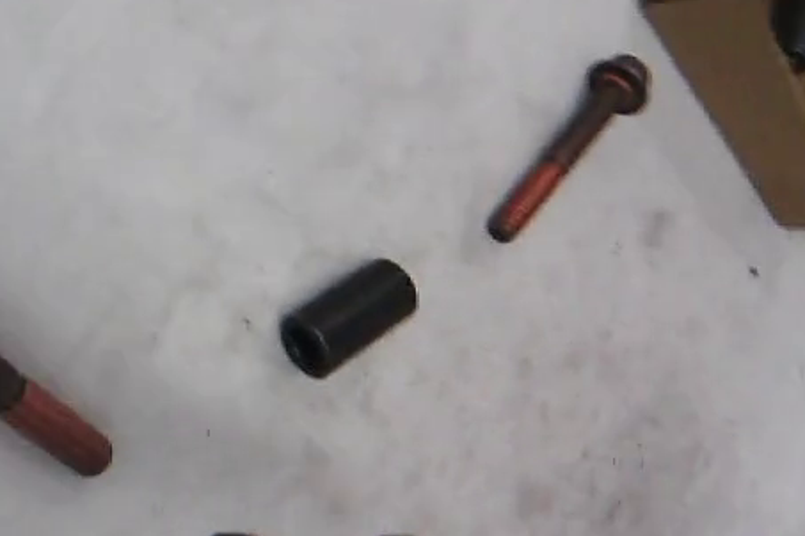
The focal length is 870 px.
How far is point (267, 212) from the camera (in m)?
0.213
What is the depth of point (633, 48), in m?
0.296
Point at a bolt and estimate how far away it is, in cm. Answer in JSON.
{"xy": [619, 80], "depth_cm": 27.6}
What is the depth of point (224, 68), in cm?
20.0
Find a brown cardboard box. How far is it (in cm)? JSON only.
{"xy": [797, 130], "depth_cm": 31.5}
